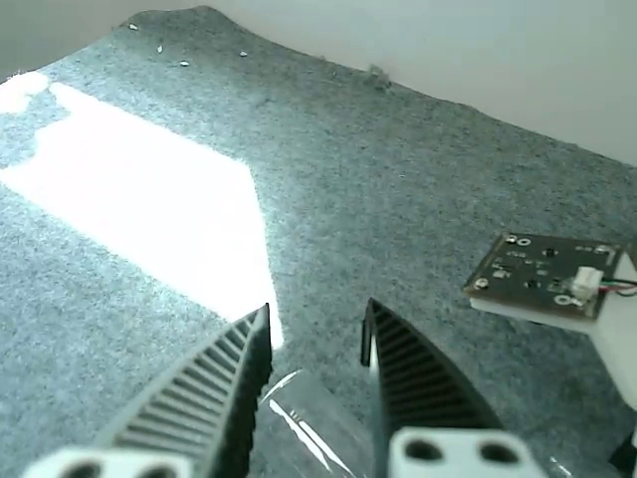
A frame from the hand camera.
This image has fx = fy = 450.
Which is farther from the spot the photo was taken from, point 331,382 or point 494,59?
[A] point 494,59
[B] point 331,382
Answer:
[A] point 494,59
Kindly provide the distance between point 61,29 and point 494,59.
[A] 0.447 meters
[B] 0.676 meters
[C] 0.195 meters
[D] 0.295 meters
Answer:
[B] 0.676 meters
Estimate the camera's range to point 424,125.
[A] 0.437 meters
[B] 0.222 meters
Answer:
[A] 0.437 meters
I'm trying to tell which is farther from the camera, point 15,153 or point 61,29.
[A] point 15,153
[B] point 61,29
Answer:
[B] point 61,29
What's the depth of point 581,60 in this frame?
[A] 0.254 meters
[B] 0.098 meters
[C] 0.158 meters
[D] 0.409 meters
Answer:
[D] 0.409 meters
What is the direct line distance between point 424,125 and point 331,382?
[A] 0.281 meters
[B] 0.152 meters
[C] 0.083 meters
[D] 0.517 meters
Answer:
[A] 0.281 meters
